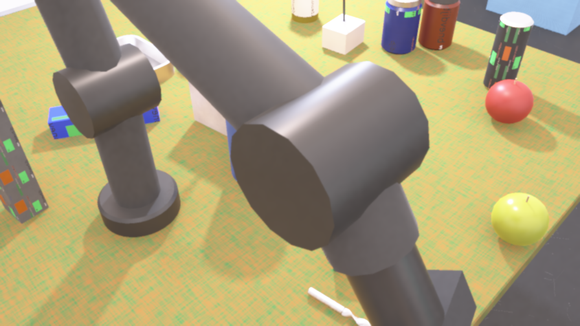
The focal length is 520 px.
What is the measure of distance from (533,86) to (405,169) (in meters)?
0.764

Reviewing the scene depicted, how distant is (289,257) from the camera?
65.7 centimetres

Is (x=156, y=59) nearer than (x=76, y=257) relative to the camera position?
No

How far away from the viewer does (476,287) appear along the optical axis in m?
0.619

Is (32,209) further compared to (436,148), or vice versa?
(436,148)

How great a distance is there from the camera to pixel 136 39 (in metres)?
1.050

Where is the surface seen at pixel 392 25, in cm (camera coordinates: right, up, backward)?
(19.9, 26.7, -100.7)

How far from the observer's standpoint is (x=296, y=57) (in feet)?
1.042

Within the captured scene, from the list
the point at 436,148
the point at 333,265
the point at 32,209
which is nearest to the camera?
the point at 333,265

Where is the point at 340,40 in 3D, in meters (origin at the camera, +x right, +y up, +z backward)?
(0.100, 0.244, -1.033)

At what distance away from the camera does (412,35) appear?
40.06 inches

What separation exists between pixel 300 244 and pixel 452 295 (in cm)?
13.8

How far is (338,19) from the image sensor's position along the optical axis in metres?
1.061

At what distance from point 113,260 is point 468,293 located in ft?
1.468

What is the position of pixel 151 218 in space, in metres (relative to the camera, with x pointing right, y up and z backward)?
(-0.179, -0.071, -0.669)

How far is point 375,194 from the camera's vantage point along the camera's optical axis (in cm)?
28.5

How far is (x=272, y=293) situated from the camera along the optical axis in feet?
2.023

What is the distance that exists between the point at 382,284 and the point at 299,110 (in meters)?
0.123

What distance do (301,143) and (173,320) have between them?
16.03 inches

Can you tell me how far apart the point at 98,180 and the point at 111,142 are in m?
0.190

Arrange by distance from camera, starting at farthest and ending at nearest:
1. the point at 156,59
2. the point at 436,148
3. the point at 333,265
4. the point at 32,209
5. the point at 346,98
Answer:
the point at 156,59
the point at 436,148
the point at 32,209
the point at 333,265
the point at 346,98

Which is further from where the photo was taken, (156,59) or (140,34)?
(140,34)

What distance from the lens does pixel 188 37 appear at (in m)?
0.326
